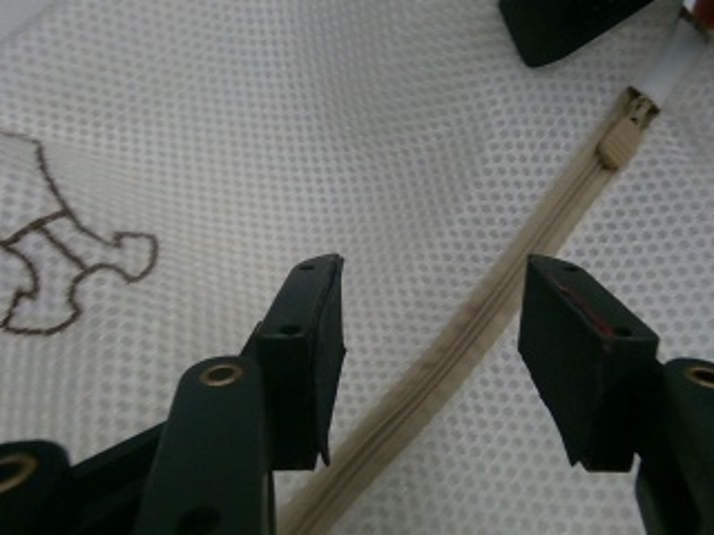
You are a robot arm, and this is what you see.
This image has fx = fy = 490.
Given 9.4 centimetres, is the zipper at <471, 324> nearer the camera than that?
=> no
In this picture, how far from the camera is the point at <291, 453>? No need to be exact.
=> around 8 centimetres
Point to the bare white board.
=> not in frame
